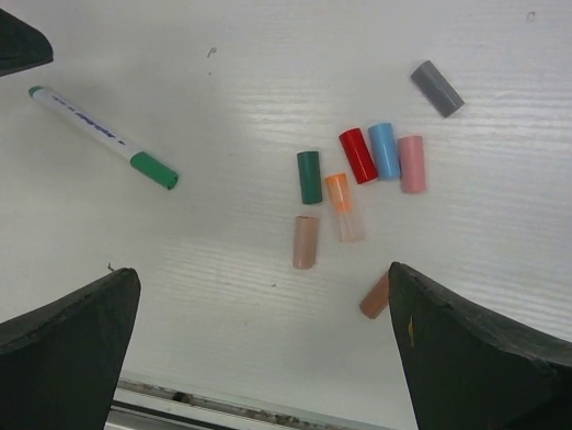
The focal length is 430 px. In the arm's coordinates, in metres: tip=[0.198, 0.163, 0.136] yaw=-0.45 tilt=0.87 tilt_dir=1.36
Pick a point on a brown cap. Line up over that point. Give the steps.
Brown cap: pixel (308, 224)
Going straight down, the gripper lands at: (321, 246)
Gap right in the image: about -0.007 m
Gap up in the image: about 0.014 m
Image right, in the arm's axes = (cos(yaw), sin(yaw)) = (cos(-0.45), sin(-0.45)) = (0.900, -0.435)
Image up, in the arm's axes = (-sin(yaw), cos(yaw)) = (0.435, 0.900)
Move = gap right * image right + gap up * image up = -0.007 * (0.900, -0.435) + 0.014 * (0.435, 0.900) = (0.000, 0.016) m
New position = tip + move = (0.198, 0.163) + (0.000, 0.016) = (0.198, 0.179) m
Distance to move = sqrt(0.000^2 + 0.016^2) = 0.016 m
Lined up to begin with (within 0.02 m)? 0.016 < 0.02, so yes
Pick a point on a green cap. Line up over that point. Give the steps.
Green cap: pixel (308, 158)
Going straight down, the gripper lands at: (321, 246)
Gap right in the image: about -0.005 m
Gap up in the image: about 0.051 m
Image right, in the arm's axes = (cos(yaw), sin(yaw)) = (cos(-0.45), sin(-0.45)) = (0.900, -0.435)
Image up, in the arm's axes = (-sin(yaw), cos(yaw)) = (0.435, 0.900)
Move = gap right * image right + gap up * image up = -0.005 * (0.900, -0.435) + 0.051 * (0.435, 0.900) = (0.018, 0.048) m
New position = tip + move = (0.198, 0.163) + (0.018, 0.048) = (0.216, 0.211) m
Distance to move = sqrt(0.018^2 + 0.048^2) = 0.051 m
Lined up to begin with (within 0.02 m)? 0.051 >= 0.02, so no
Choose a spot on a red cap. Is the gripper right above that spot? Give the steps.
Red cap: pixel (352, 138)
Going straight down, the gripper lands at: (321, 246)
Gap right in the image: about 0.021 m
Gap up in the image: about 0.061 m
Image right, in the arm's axes = (cos(yaw), sin(yaw)) = (cos(-0.45), sin(-0.45)) = (0.900, -0.435)
Image up, in the arm's axes = (-sin(yaw), cos(yaw)) = (0.435, 0.900)
Move = gap right * image right + gap up * image up = 0.021 * (0.900, -0.435) + 0.061 * (0.435, 0.900) = (0.045, 0.046) m
New position = tip + move = (0.198, 0.163) + (0.045, 0.046) = (0.243, 0.209) m
Distance to move = sqrt(0.045^2 + 0.046^2) = 0.064 m
Lined up (within 0.02 m)? 0.064 >= 0.02, so no
